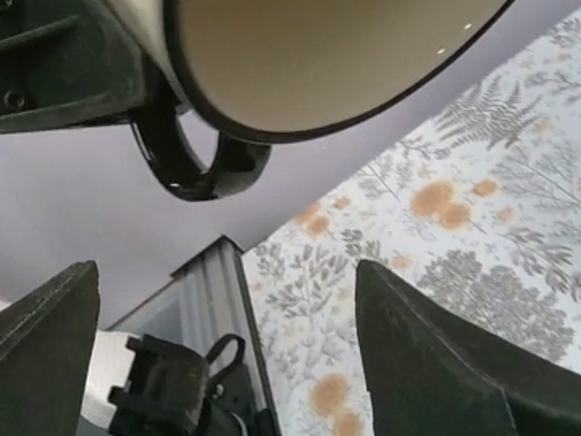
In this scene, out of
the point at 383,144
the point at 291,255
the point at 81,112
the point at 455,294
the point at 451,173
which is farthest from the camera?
the point at 383,144

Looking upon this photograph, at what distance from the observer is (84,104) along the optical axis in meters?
0.151

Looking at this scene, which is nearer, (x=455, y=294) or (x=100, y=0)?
(x=100, y=0)

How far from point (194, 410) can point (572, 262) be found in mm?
318

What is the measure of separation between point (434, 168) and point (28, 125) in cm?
55.5

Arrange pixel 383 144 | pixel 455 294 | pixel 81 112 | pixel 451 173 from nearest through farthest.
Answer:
pixel 81 112, pixel 455 294, pixel 451 173, pixel 383 144

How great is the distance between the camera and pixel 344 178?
2.702 ft

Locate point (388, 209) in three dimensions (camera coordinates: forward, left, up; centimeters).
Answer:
(68.4, -10.2, 1.0)

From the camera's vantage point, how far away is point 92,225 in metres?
0.789

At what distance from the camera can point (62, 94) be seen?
6.62 inches

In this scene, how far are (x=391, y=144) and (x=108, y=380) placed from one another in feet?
1.544

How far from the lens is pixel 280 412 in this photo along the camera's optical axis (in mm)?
591

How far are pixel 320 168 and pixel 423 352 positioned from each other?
0.716 meters

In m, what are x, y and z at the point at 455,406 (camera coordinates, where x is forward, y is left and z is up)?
(0.085, -0.021, -0.024)

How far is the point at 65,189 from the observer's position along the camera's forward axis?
755 millimetres

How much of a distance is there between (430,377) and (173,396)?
43.7 centimetres

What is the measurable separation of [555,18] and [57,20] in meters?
0.727

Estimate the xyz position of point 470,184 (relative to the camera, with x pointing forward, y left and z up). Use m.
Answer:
(0.632, -0.173, 0.033)

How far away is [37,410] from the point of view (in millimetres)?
101

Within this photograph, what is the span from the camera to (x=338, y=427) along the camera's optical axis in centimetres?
54.3

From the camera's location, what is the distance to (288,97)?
0.382 ft

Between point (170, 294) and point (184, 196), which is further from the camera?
point (170, 294)

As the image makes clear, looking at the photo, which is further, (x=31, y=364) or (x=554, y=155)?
(x=554, y=155)
